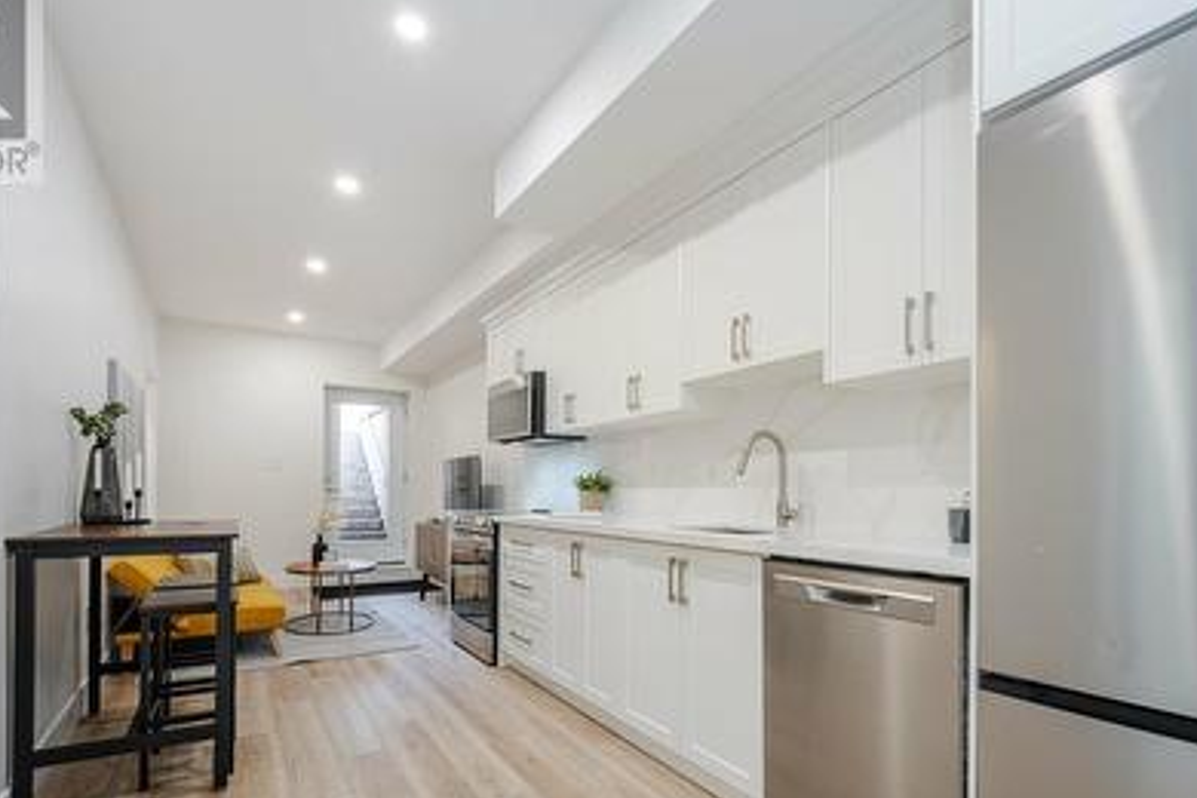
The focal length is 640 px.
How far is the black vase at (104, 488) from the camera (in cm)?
270.1
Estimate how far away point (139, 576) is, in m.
3.43
